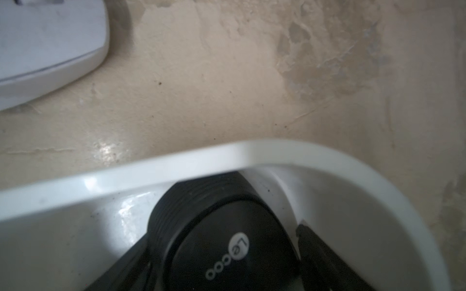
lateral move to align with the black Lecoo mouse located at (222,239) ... Left 4 millimeters
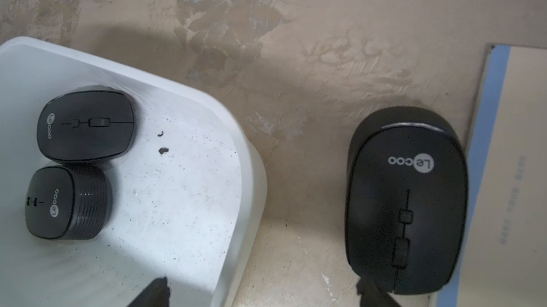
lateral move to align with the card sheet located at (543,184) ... Right 148 millimeters
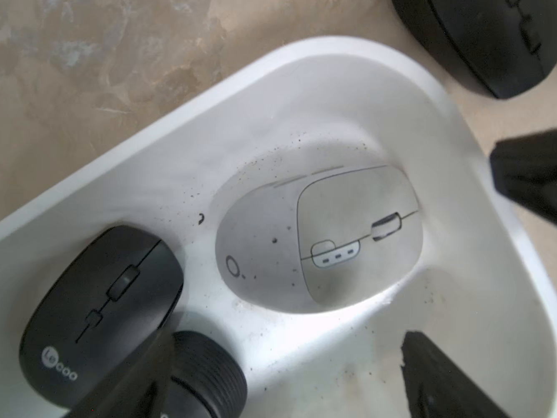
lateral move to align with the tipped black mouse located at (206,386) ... Left 41 millimeters
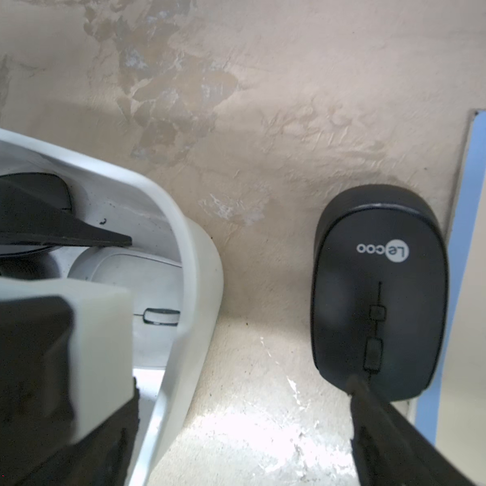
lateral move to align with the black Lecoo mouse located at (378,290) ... Right 59 millimeters
